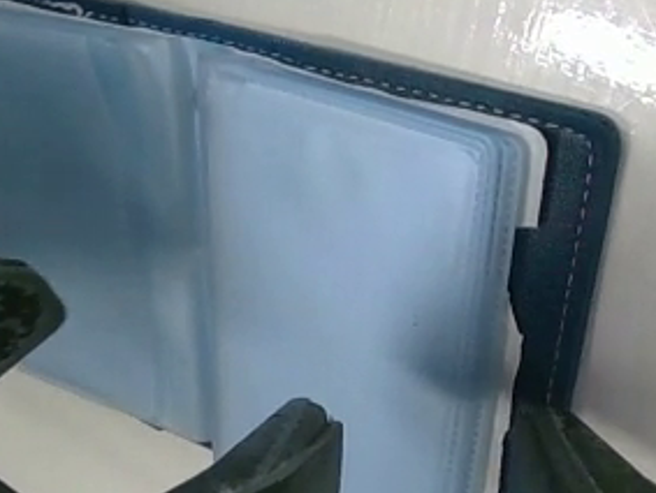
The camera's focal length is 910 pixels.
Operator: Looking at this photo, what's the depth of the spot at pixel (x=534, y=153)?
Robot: The camera is 144 millimeters from the spot at pixel (x=534, y=153).
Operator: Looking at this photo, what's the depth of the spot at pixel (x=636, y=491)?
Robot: The camera is 95 millimeters from the spot at pixel (x=636, y=491).
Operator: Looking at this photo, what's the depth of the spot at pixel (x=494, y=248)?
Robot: The camera is 148 millimeters from the spot at pixel (x=494, y=248).
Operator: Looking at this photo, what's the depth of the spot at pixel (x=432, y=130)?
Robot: The camera is 147 millimeters from the spot at pixel (x=432, y=130).
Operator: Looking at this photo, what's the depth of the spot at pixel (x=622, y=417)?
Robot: The camera is 150 millimeters from the spot at pixel (x=622, y=417).
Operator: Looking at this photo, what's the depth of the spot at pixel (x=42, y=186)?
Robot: The camera is 209 millimeters from the spot at pixel (x=42, y=186).
